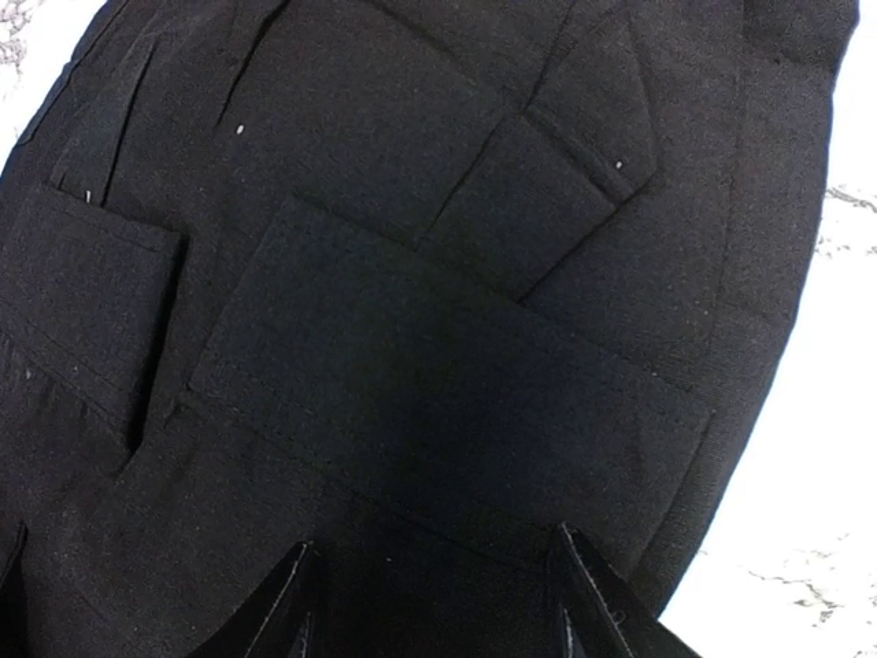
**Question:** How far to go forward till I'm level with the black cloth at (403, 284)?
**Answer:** That'd be 42 mm.

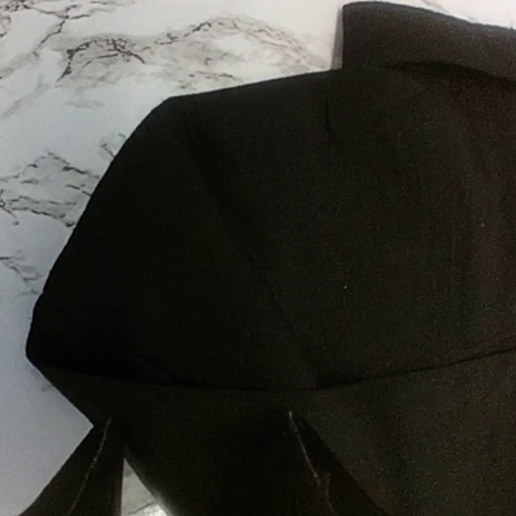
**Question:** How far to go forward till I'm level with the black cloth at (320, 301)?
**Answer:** That'd be 37 mm.

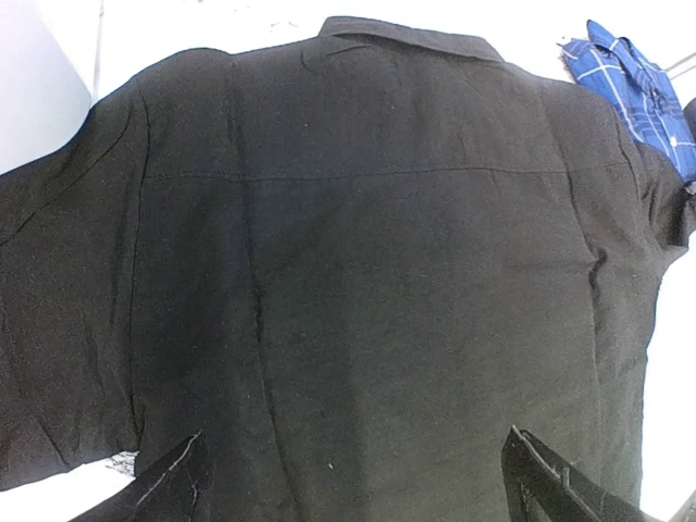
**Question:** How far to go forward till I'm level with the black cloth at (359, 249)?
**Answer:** That'd be 141 mm.

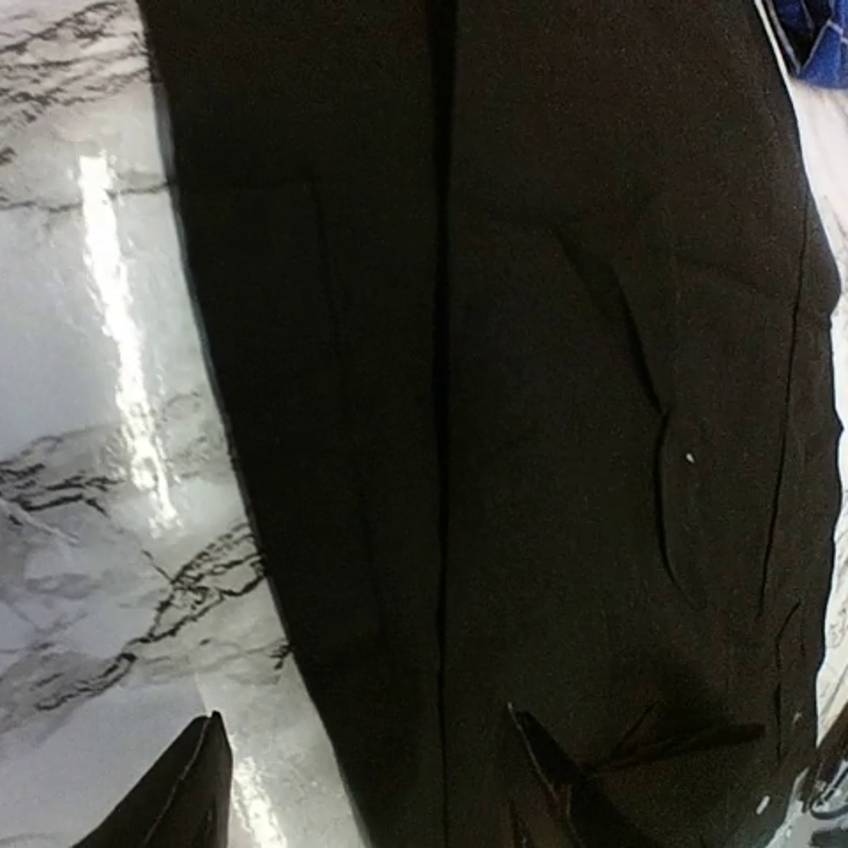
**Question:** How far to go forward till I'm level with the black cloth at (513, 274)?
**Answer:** That'd be 58 mm.

